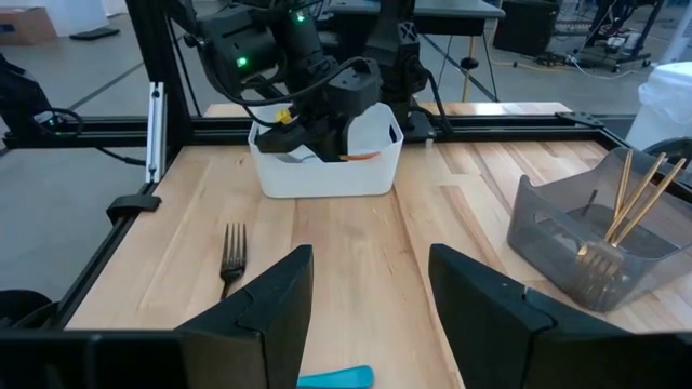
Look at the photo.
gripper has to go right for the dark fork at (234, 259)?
No.
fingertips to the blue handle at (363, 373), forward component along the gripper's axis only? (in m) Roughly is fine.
0.11 m.
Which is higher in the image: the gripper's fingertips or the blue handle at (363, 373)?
The gripper's fingertips.
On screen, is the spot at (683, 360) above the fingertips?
No.
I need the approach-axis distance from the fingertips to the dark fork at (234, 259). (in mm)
228 mm.
